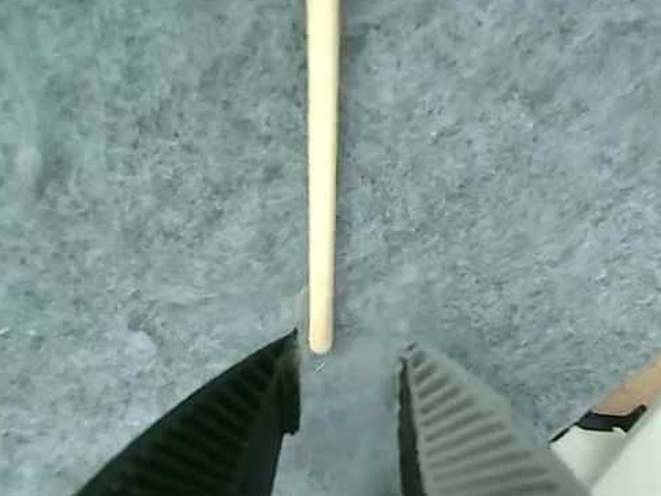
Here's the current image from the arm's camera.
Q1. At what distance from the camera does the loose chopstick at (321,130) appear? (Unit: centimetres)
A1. It's 12.0 centimetres away.

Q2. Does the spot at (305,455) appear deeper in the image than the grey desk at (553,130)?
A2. yes

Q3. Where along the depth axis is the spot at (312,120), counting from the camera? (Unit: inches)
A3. The camera is 4.7 inches from the spot at (312,120).

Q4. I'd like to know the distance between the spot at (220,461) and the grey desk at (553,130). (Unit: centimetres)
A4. Somewhere around 9.4 centimetres.

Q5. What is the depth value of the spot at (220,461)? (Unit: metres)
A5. About 0.093 metres from the camera.

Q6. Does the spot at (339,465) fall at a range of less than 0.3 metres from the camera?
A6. yes

